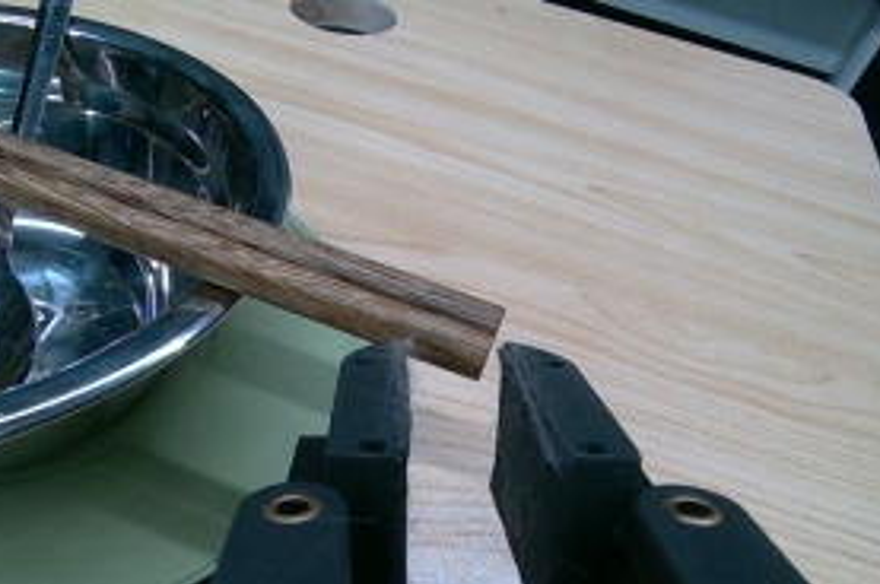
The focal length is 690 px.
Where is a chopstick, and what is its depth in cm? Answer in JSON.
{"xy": [328, 284], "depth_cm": 9.7}
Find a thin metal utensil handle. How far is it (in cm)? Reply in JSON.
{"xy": [49, 36], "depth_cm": 16.1}
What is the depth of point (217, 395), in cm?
15.6
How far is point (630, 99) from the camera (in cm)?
30.3
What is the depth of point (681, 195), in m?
0.256
